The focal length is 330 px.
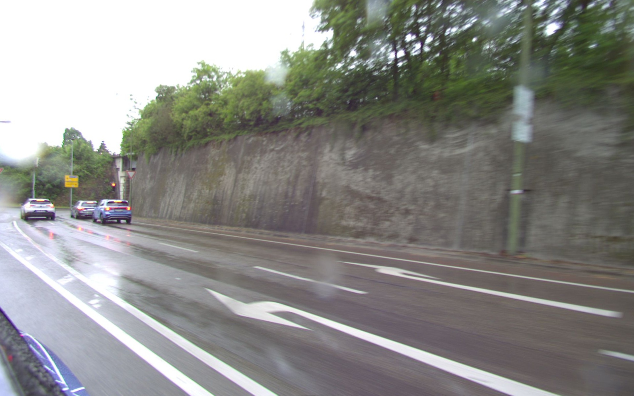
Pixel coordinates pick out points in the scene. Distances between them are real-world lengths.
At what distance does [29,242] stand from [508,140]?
15.7 metres

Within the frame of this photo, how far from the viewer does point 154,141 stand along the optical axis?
27526 mm

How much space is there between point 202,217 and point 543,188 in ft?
54.4

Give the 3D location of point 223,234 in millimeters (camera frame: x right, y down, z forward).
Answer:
(-3885, 1620, 14435)

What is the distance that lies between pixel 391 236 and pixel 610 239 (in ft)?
16.2

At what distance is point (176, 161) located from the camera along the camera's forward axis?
2389 cm

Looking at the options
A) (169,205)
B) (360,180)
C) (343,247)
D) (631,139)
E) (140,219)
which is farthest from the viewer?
(140,219)

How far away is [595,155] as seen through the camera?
707cm

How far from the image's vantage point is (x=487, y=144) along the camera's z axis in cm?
873

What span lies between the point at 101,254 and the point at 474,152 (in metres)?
10.5

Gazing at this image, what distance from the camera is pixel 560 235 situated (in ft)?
23.5

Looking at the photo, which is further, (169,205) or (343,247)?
(169,205)

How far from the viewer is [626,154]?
22.2 ft

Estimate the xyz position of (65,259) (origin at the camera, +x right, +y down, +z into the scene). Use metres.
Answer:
(-6.26, 1.54, 8.36)

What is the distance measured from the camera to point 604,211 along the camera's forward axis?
677 centimetres

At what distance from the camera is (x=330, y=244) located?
11.3 m

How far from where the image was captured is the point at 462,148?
918 cm

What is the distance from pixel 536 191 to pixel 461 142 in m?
2.34

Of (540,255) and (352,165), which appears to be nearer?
(540,255)

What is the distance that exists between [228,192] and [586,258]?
14.9m

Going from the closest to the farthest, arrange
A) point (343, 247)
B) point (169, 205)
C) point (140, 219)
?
point (343, 247) → point (169, 205) → point (140, 219)

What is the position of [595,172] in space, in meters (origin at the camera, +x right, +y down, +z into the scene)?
(6.03, -0.51, 7.02)
